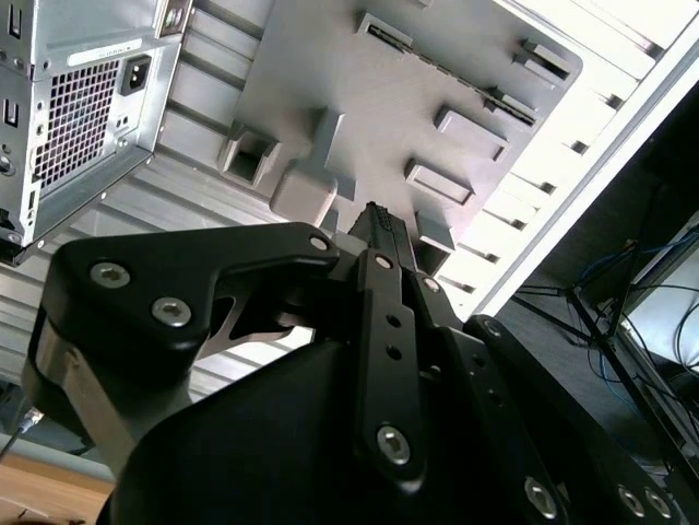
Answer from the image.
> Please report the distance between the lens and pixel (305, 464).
2.5 inches
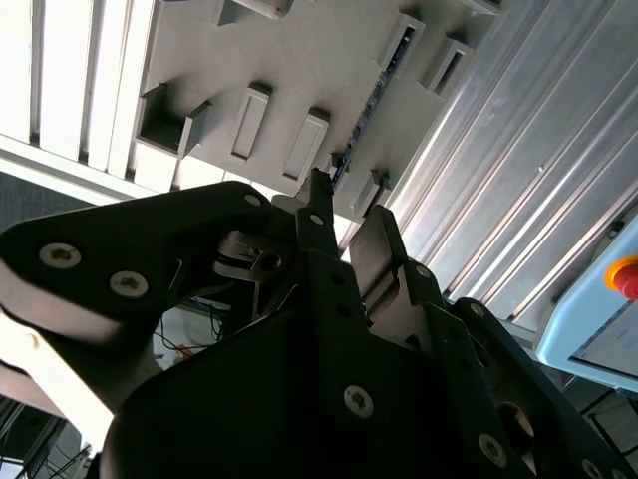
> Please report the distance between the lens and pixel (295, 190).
13.2 inches
